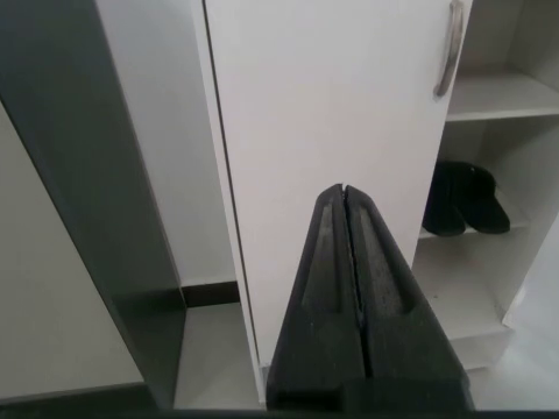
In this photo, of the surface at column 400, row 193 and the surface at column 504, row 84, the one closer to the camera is the surface at column 400, row 193.
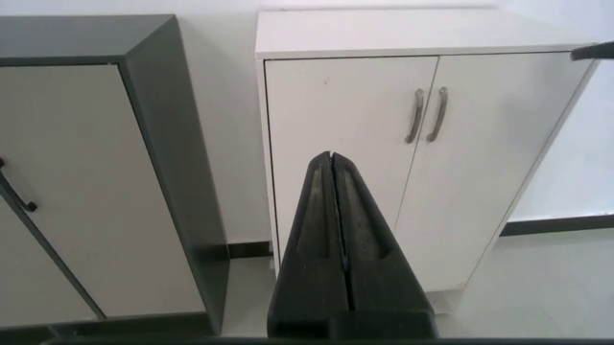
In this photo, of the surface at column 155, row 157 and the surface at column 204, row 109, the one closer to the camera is the surface at column 155, row 157.
